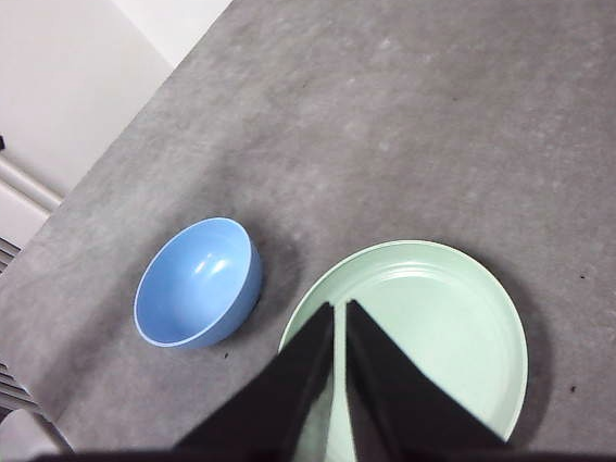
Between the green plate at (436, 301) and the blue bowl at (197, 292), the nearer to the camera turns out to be the green plate.
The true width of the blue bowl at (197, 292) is 12.9 centimetres.
